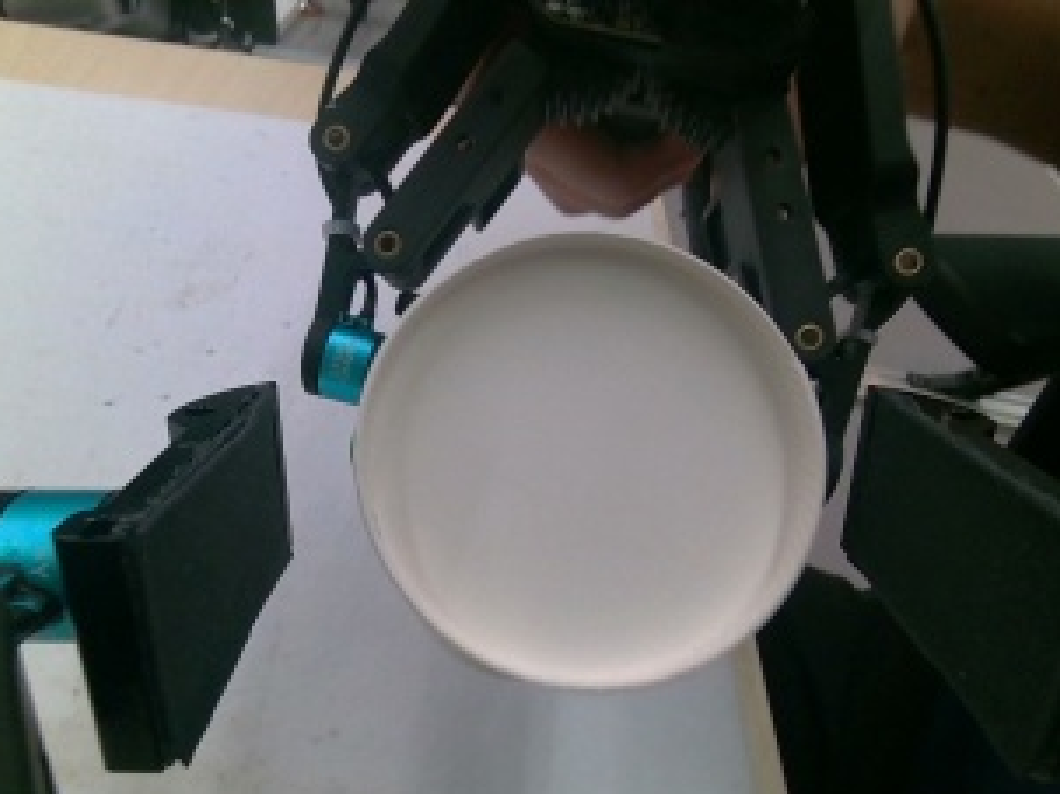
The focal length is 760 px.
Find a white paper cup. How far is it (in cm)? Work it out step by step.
Position in the image: (589, 438)
Endpoints: (489, 256), (694, 666)
Size in pixels = sqrt((694 - 489)^2 + (666 - 256)^2) = 458 px
True size ≈ 5.3 cm
Depth = focal length * true size / size in pixels = 760 * 5.3 / 458 = 8.8 cm
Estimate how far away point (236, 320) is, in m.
0.315
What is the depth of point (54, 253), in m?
0.329
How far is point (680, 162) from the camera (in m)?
0.190
